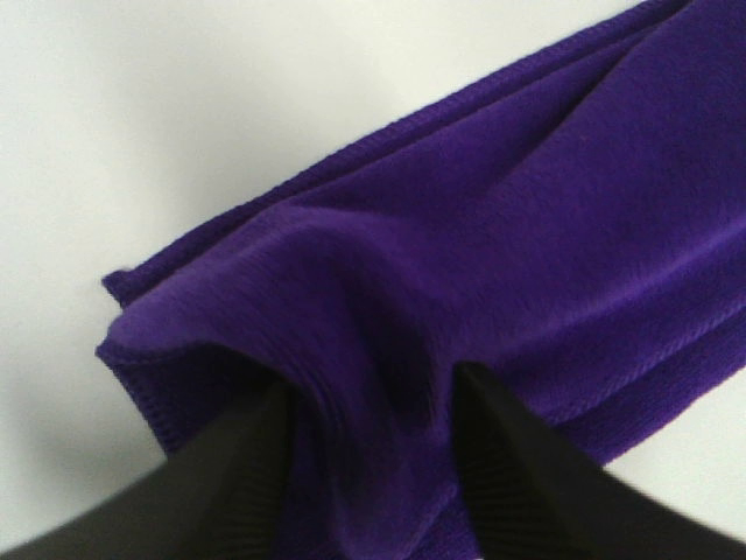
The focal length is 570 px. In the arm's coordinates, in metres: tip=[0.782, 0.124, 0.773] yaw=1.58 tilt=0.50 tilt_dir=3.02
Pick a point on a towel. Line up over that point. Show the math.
Towel: pixel (490, 268)
Going straight down, the gripper lands at: (356, 387)
Gap right in the image ~ 0.031 m
Gap up in the image ~ 0.032 m
Image right, in the arm's axes = (cos(yaw), sin(yaw)) = (cos(1.58), sin(1.58)) = (-0.009, 1.000)
Image up, in the arm's axes = (-sin(yaw), cos(yaw)) = (-1.000, -0.009)
Move = gap right * image right + gap up * image up = 0.031 * (-0.009, 1.000) + 0.032 * (-1.000, -0.009) = (-0.032, 0.031) m
New position = tip + move = (0.782, 0.124) + (-0.032, 0.031) = (0.750, 0.155) m
Length of the move = sqrt((-0.032)**2 + 0.031**2) = 0.045 m
Lined up to begin with (within 0.02 m)? 0.045 >= 0.02, so no
